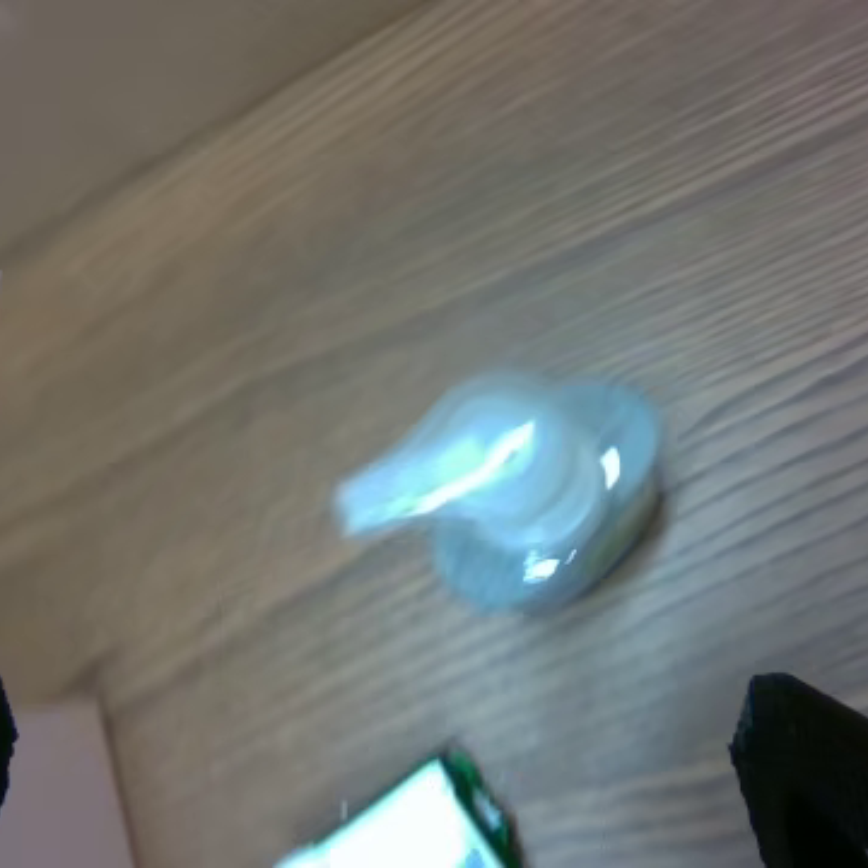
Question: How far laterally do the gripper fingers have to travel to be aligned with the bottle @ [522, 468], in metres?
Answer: right: 0.035

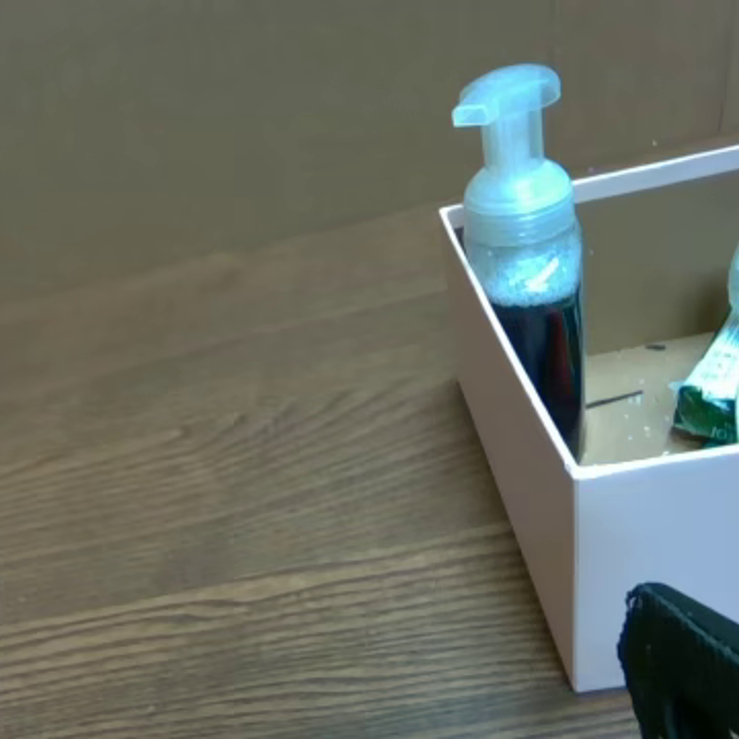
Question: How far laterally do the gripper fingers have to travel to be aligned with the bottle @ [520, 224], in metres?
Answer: right: 0.084

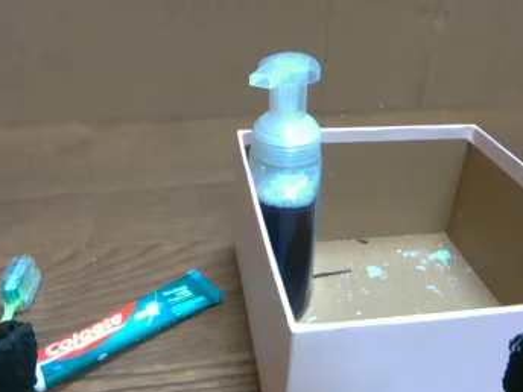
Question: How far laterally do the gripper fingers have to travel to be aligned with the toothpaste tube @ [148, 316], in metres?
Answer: left: 0.075

